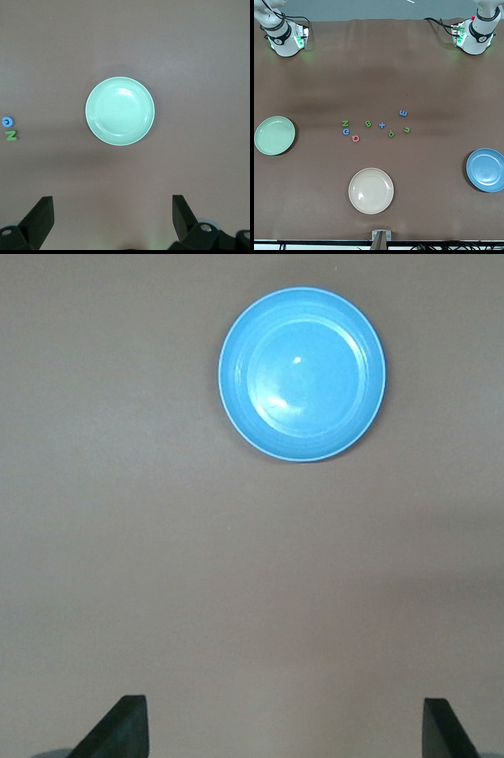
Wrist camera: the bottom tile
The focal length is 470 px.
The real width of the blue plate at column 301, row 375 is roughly 201 mm.
